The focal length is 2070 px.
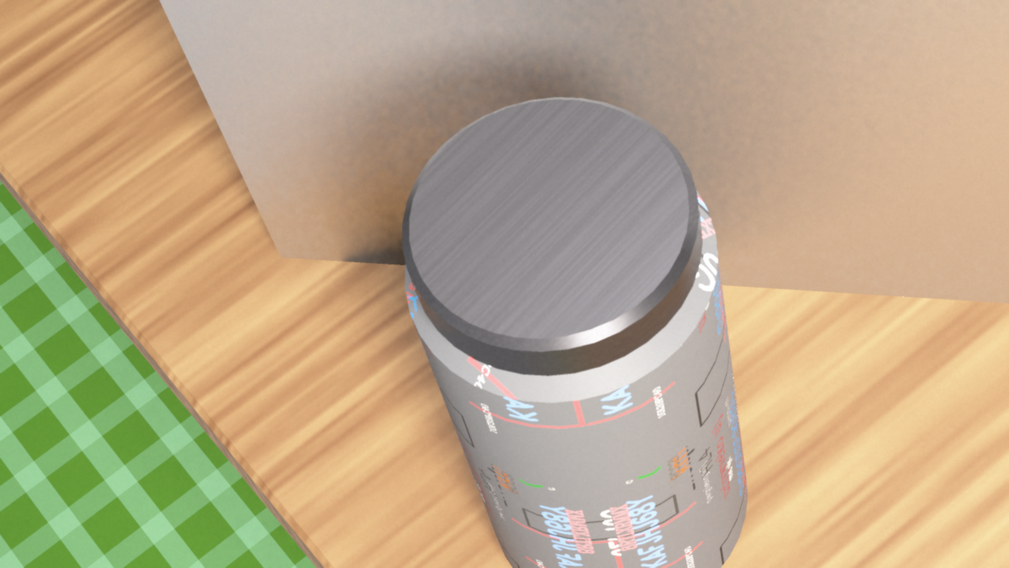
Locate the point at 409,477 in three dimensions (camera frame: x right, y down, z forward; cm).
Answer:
(-2.7, 5.6, 59.7)

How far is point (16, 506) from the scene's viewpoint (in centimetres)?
159.5

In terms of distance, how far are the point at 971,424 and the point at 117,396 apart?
114.1cm

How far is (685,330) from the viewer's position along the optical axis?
0.454 m

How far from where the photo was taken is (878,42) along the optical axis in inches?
19.71

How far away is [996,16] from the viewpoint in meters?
0.485

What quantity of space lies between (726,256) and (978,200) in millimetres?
79

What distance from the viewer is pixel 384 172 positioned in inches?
23.19

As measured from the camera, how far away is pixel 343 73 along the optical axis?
1.802 feet

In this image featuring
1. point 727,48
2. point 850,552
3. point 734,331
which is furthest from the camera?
point 734,331

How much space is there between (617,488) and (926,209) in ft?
0.430

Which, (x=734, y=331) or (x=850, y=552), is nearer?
(x=850, y=552)

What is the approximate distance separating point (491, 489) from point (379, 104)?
0.113 meters

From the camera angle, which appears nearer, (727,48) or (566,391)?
(566,391)

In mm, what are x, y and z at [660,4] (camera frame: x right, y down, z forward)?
(38, -68, 501)

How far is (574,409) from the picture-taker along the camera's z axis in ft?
1.490

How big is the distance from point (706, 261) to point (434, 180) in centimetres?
6.3

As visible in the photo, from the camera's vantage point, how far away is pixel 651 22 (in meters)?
0.508

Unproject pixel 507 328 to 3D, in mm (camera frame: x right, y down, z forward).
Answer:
(1, 9, 439)

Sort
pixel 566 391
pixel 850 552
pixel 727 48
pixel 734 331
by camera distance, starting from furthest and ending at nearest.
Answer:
pixel 734 331, pixel 850 552, pixel 727 48, pixel 566 391

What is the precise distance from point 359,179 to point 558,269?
161 mm

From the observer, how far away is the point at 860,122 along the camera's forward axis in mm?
530
